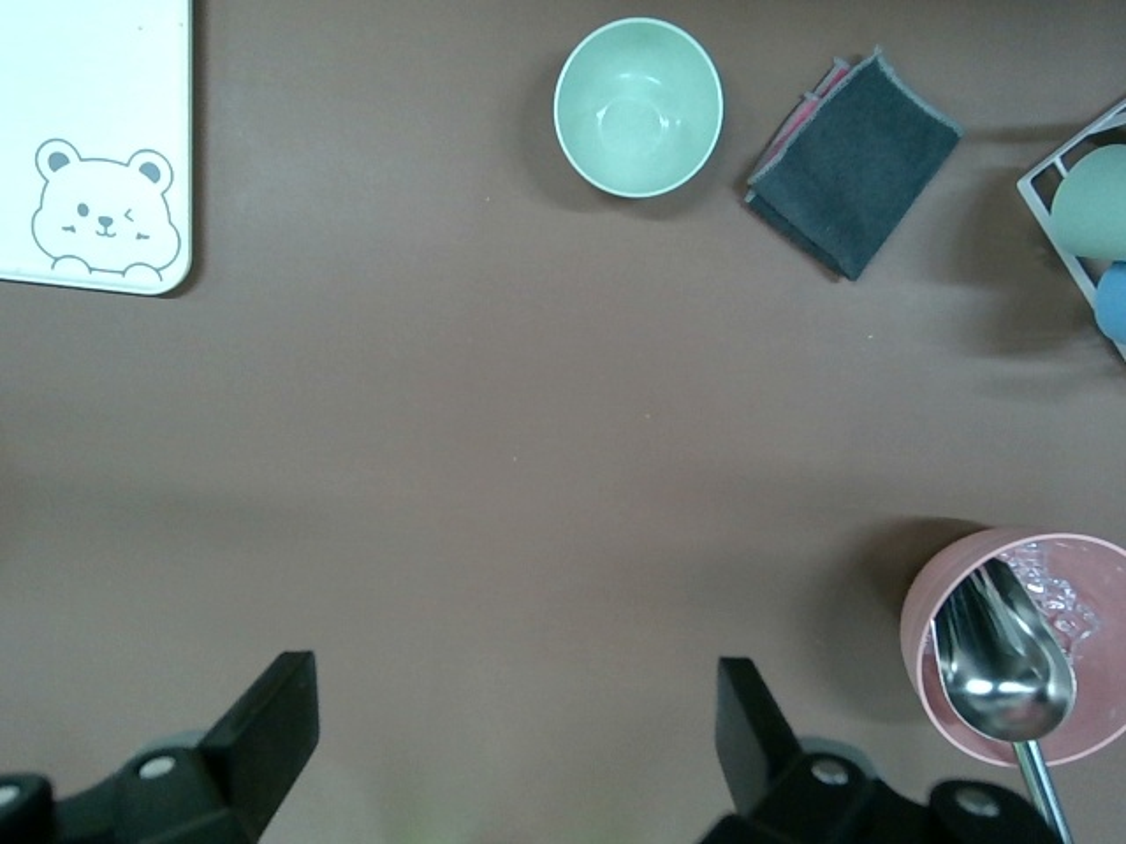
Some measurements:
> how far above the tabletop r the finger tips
I'd estimate 16.0 inches.
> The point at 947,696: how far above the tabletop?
It's 3.0 inches up.
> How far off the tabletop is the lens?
The camera is at 22.0 inches.
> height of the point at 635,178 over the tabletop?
It's 0.7 inches up.
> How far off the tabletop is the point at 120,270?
Its height is 0.0 inches.
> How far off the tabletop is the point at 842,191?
Its height is 0.7 inches.
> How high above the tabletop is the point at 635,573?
Its height is 0.0 inches.
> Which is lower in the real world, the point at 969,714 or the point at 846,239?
The point at 846,239 is lower.
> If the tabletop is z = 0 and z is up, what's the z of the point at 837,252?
It's 0.7 inches up.
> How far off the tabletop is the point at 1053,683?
It's 3.3 inches up.
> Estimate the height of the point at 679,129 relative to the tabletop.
Its height is 0.9 inches.
